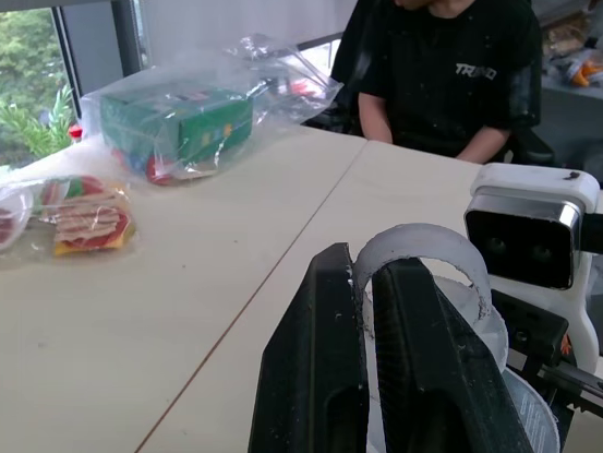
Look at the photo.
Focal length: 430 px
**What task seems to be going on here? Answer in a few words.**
Handling a white ring-shaped object

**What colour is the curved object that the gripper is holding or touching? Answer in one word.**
White

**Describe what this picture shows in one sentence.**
A black gripper is at a pale table with a white curved piece at its fingers, while clear plastic bags of items lie on the left and a person in a black shirt sits across the table.

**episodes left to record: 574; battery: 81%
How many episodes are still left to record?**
There are 574 episodes left to record.

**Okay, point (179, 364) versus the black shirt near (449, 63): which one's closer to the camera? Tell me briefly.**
Should be point (179, 364).

